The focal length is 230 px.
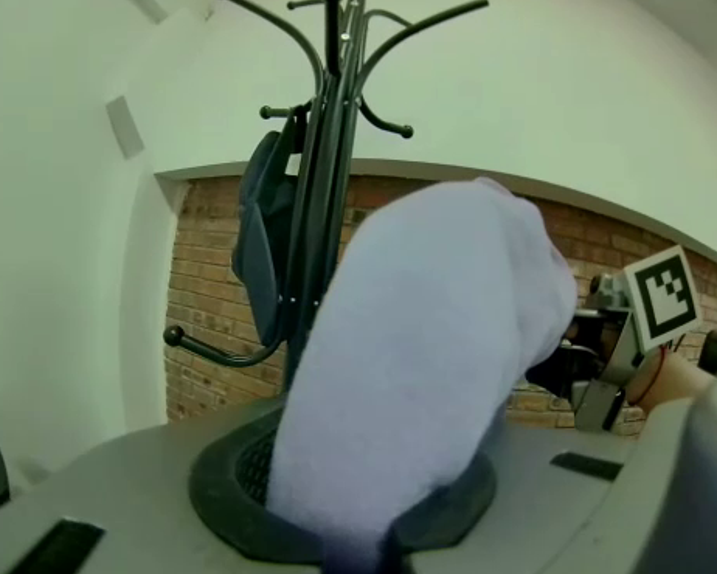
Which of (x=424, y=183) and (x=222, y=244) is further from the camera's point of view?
(x=222, y=244)

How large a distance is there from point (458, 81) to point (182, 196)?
3.411ft

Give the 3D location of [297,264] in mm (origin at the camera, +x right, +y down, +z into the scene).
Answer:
(-62, -23, 231)

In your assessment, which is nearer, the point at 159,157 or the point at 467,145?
the point at 467,145

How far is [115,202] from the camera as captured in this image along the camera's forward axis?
555 mm

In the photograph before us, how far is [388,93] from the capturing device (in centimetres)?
51.1

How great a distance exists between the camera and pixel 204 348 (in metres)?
0.199

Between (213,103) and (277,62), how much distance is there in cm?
25.3

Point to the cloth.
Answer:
[410,365]

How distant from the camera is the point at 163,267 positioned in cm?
72.4

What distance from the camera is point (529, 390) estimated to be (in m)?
0.596

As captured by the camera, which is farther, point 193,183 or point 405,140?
point 193,183

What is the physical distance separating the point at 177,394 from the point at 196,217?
2.379 feet

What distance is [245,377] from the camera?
701 millimetres

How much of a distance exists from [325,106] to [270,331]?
0.255m

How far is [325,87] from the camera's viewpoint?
21.9cm

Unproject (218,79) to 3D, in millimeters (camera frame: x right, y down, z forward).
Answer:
(-476, -742, 565)

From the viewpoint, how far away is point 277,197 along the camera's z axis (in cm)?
24.3
